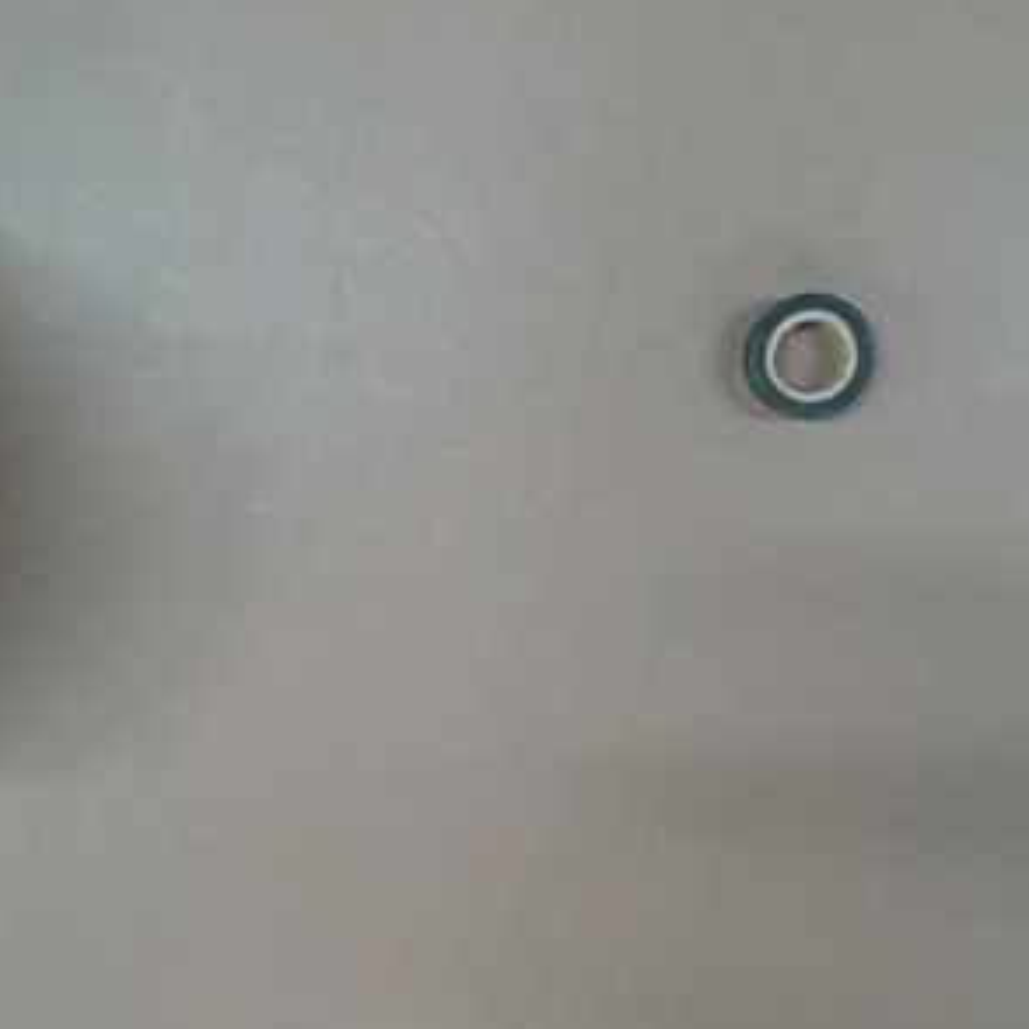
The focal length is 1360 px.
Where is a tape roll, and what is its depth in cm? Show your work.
Location: (799, 316)
Edge pixels: (743, 357), (873, 357)
Size in the image = 873 − 743 = 130 px
Physical size ≈ 5.5 cm
Distance = focal length × physical size ÷ size in the image = 1360 × 5.5 ÷ 130 = 57.5 cm
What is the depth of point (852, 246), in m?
0.58
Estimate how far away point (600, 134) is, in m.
0.57
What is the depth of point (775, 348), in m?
0.58
